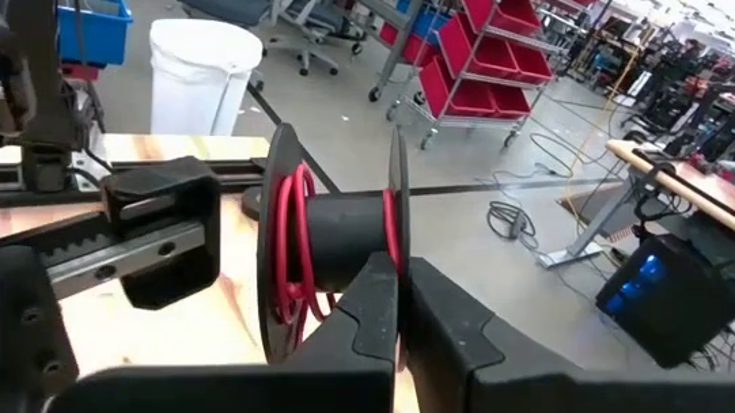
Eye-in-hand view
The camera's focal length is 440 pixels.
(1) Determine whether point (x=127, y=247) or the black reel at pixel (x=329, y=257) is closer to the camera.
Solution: The black reel at pixel (x=329, y=257).
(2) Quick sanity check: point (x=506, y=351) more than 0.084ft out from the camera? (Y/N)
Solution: Y.
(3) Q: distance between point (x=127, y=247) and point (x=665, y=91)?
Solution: 21.2ft.
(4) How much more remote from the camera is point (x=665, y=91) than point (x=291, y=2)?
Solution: 6.4ft.
